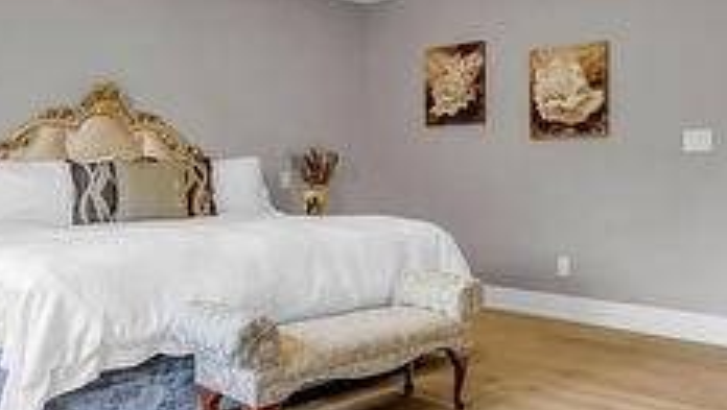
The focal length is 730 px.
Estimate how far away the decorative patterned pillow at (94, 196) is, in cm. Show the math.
Edges: (95, 162), (95, 224)
Real size ≈ 34.2 cm
Size in pixels = 224 − 162 = 62 px
Distance from the camera = focal length × real size / size in pixels = 730 × 34.2 / 62 = 402.7 cm
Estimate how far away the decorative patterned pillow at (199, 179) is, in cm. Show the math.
Edges: (195, 150), (199, 215)
Real size ≈ 41.8 cm
Size in pixels = √((199 − 195)² + (215 − 150)²) = 65 px
Distance from the camera = focal length × real size / size in pixels = 730 × 41.8 / 65 = 469.4 cm
